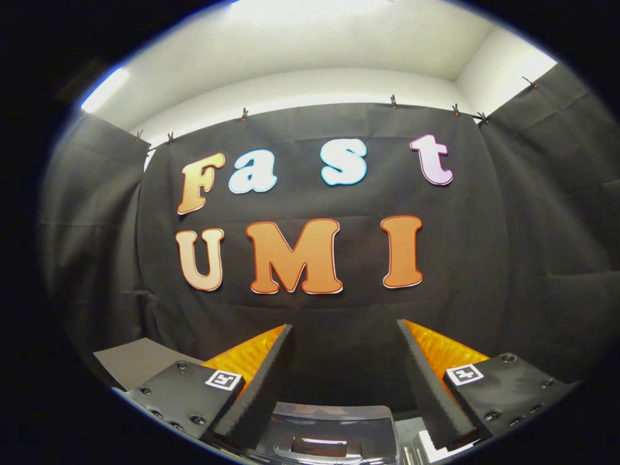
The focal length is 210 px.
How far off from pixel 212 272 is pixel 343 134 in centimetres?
92.3

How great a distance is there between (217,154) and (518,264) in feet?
5.197

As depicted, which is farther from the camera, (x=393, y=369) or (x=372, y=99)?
(x=372, y=99)

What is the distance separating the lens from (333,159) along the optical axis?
825 mm

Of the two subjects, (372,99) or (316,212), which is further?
(372,99)

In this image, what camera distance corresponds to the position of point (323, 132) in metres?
0.861

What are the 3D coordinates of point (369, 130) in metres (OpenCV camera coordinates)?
(0.257, -0.552, 0.830)

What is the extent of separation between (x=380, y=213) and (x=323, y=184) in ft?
0.851

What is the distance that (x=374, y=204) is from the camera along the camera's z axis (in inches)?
30.07

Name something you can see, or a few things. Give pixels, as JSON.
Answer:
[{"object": "draped black cloth wall", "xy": [539, 258]}]

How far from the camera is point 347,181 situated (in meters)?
0.799

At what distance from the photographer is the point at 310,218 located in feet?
2.613

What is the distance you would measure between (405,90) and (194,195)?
148.5 centimetres

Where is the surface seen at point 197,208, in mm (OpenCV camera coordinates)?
(-547, -129, 893)

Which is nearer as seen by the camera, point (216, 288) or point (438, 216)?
point (438, 216)

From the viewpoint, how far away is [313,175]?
0.829 meters

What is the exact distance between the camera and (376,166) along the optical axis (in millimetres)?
789

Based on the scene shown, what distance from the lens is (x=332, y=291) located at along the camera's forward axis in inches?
29.30
